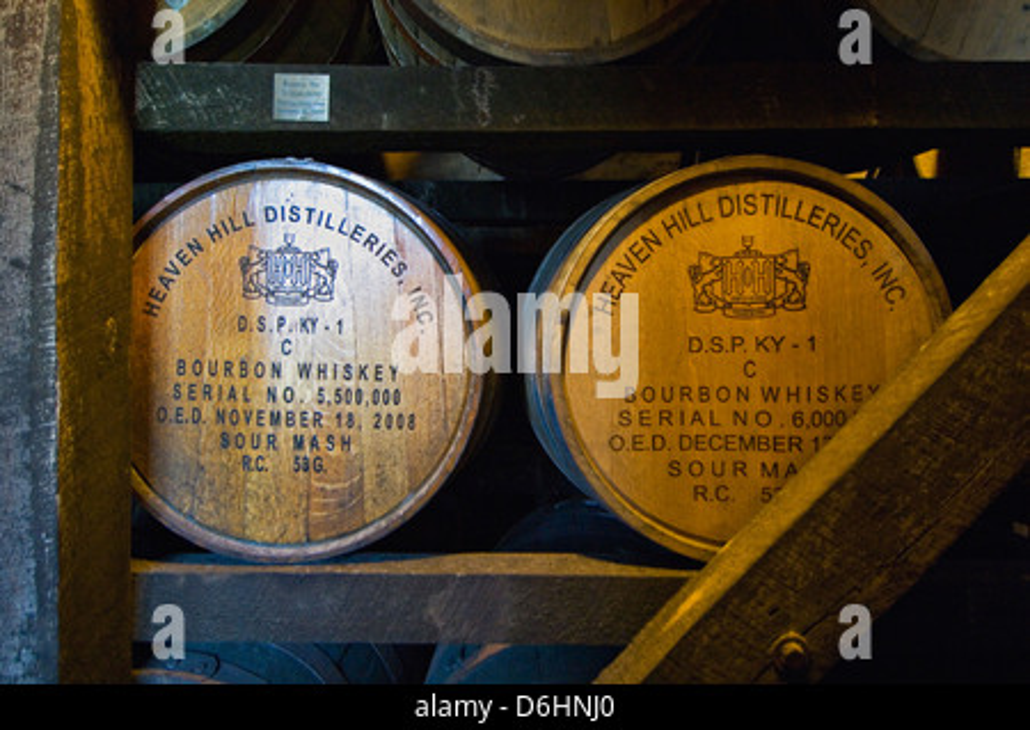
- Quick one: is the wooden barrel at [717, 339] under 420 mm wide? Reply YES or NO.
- NO.
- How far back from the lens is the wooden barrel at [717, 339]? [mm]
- 932 mm.
